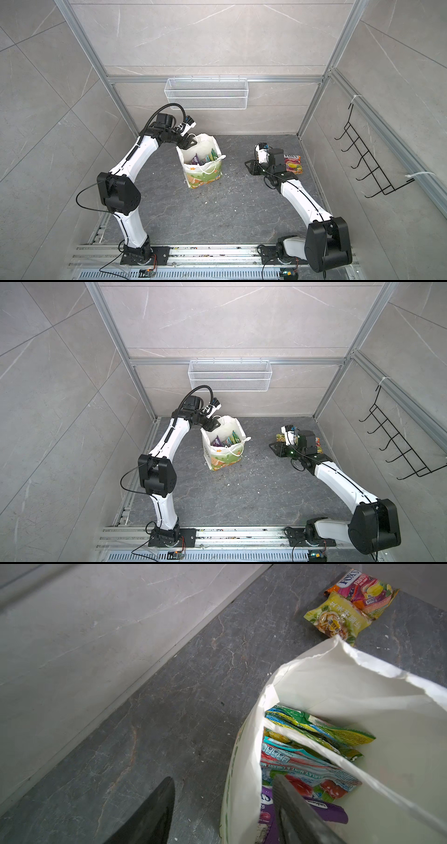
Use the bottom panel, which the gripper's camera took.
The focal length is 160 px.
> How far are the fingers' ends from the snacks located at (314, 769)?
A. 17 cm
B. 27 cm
A
